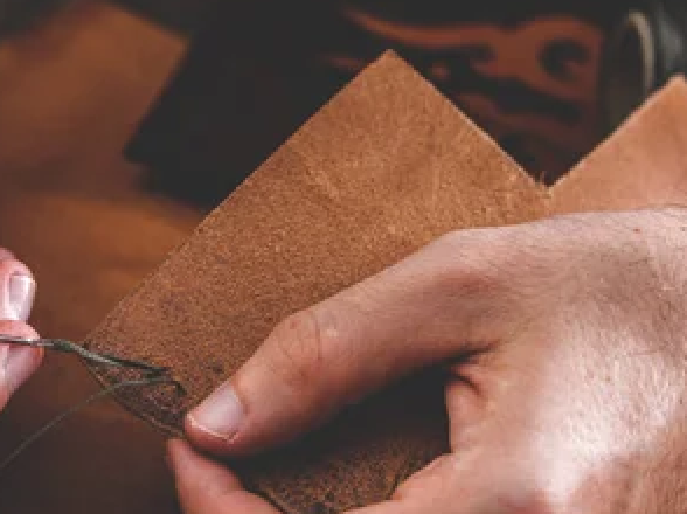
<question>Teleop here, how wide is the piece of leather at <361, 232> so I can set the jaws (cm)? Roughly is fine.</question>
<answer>Just about 7 centimeters.</answer>
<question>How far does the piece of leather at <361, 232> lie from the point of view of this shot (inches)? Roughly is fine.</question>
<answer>Somewhere near 16 inches.</answer>
